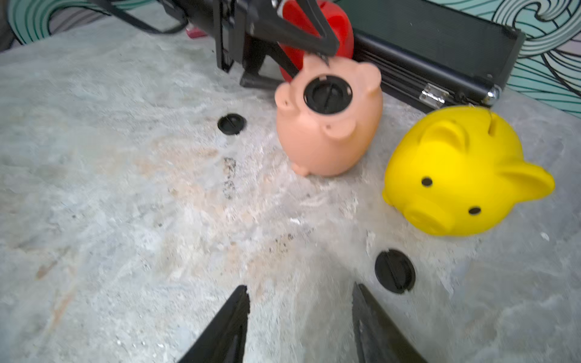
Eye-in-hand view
<question>How wide is the loose black plug, for grasping purposes in m? Leave out the unit.</question>
<answer>0.038</answer>
